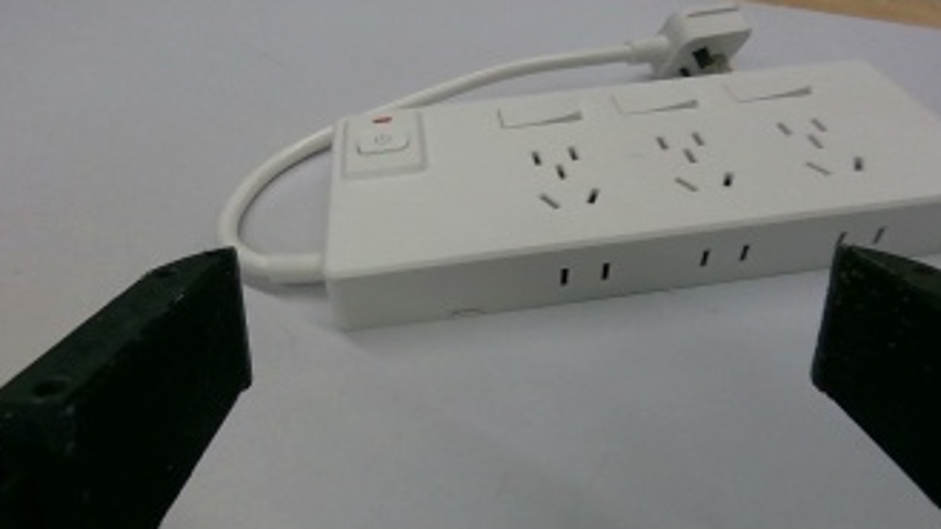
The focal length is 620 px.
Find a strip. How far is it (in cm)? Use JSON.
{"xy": [670, 193], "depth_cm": 19.4}
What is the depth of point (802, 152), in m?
0.205
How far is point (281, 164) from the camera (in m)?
0.252
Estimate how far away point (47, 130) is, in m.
0.291
